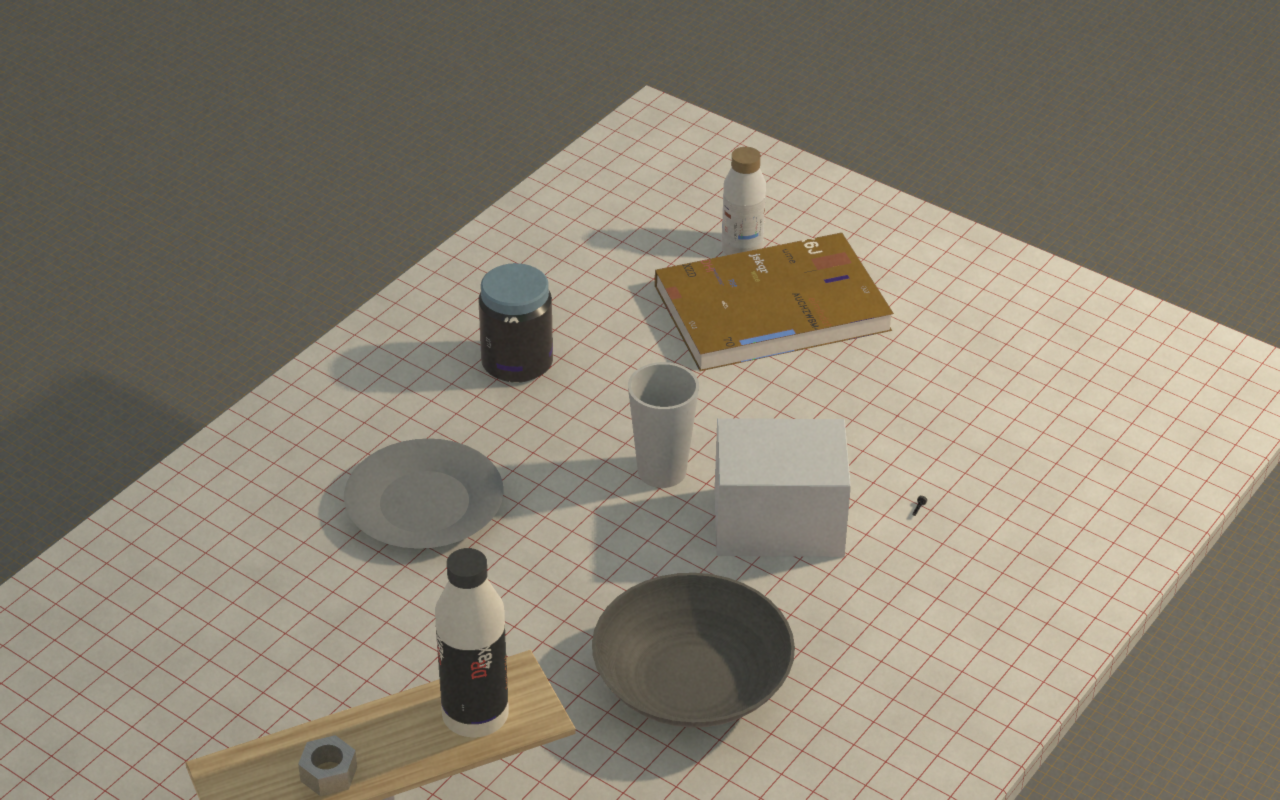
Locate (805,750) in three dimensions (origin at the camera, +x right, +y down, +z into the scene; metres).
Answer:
(0.140, 0.296, 2.076)

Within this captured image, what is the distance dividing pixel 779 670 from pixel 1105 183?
187.1 cm

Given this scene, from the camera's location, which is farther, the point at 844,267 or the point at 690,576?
the point at 844,267

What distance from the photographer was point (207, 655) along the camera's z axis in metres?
2.153

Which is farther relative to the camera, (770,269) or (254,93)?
(254,93)

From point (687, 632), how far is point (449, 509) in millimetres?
270

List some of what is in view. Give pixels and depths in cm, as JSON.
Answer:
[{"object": "jar", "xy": [515, 323], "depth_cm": 237.0}, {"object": "plate", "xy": [423, 493], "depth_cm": 230.3}]

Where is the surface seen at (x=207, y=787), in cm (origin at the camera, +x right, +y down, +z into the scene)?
(-32.9, 29.5, 186.7)

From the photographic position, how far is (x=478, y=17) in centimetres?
412.6

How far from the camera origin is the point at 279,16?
4.124 m

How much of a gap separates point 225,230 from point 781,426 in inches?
64.69

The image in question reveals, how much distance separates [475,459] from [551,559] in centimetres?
14.1

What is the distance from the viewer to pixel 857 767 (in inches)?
81.20

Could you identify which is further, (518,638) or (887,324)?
(887,324)

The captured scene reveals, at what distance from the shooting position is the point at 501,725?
6.276ft

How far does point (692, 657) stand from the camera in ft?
7.051

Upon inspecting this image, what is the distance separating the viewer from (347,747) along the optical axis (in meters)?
1.870

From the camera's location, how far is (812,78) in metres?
3.996
